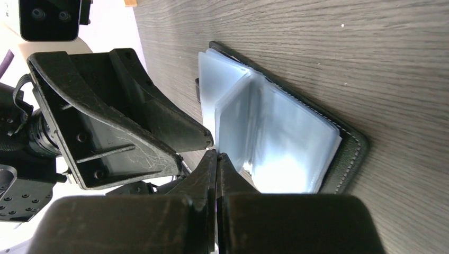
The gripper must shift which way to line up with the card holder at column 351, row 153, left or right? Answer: right
